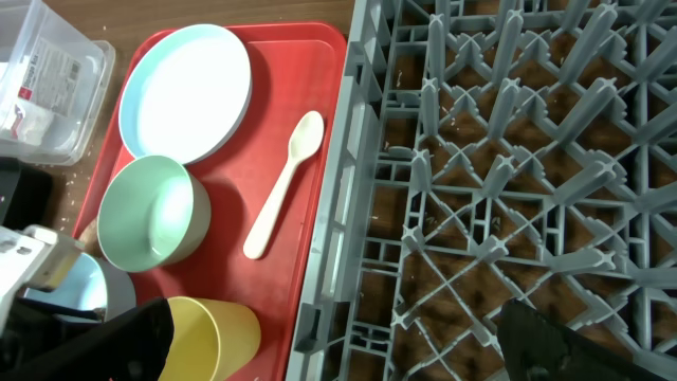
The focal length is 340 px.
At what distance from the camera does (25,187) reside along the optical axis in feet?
1.401

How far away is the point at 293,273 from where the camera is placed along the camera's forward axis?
32.2 centimetres

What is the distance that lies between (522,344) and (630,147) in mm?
263

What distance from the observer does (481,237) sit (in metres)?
0.276

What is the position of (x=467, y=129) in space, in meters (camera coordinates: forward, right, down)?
(0.303, 0.117, -0.053)

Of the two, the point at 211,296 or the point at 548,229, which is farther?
the point at 211,296

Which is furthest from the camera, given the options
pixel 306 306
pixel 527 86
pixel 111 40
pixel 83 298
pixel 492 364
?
pixel 111 40

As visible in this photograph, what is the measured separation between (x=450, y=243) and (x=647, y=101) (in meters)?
0.190

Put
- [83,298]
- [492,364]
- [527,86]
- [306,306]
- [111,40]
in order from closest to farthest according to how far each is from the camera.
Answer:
[306,306] < [492,364] < [527,86] < [83,298] < [111,40]

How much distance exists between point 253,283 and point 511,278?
22.8cm

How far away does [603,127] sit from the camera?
27.4cm

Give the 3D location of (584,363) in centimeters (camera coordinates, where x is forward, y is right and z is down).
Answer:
(6.4, 4.7, 3.3)

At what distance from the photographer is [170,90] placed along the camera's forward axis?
0.429 m

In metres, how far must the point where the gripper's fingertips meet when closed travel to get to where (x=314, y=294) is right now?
0.125

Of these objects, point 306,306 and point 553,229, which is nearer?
point 306,306

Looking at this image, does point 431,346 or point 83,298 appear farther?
point 83,298

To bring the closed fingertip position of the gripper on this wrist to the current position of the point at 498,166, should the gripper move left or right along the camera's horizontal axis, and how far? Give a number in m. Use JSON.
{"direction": "right", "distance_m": 0.108}

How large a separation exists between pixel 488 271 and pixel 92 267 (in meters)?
0.398

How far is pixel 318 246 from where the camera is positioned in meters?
0.222

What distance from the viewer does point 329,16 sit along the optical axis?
39.1cm

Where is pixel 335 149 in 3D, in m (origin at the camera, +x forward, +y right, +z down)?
(0.237, 0.000, -0.027)

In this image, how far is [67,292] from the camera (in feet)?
1.248

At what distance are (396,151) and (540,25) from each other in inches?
6.82

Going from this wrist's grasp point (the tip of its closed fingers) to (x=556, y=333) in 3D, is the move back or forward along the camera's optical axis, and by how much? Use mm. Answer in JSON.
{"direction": "back", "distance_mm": 23}

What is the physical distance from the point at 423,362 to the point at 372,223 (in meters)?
0.118

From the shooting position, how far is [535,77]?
0.298 m

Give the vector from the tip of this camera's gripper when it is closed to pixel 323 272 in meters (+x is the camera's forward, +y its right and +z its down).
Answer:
(0.131, -0.008, 0.020)
